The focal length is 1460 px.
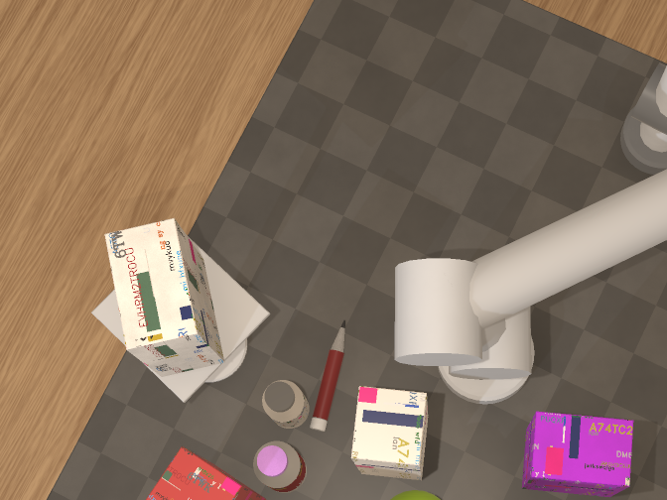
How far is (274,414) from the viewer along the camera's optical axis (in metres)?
1.506

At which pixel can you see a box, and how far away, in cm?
(578, 454), 139.6 cm

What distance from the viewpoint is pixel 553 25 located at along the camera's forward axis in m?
1.673

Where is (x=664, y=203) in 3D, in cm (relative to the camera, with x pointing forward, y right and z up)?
(134.7, 30.6, 4.3)

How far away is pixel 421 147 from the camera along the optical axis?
5.416ft

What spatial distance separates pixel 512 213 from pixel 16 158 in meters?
1.197

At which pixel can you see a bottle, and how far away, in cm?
[280,466], 145.1 cm

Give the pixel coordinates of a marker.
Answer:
[329,382]

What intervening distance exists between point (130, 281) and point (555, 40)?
0.646 metres

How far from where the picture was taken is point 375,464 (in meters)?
1.427

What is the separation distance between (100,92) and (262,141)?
3.187 ft

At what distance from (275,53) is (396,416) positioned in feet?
4.221

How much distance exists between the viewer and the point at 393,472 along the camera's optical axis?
150.2cm

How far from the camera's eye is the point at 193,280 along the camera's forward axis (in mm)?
1308

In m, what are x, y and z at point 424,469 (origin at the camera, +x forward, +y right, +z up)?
(1.569, 0.097, -0.236)

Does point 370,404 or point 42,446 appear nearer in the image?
point 370,404

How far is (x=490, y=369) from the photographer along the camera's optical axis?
1391mm

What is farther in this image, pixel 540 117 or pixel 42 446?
pixel 42 446

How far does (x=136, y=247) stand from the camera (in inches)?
50.07

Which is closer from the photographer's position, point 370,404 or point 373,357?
point 370,404
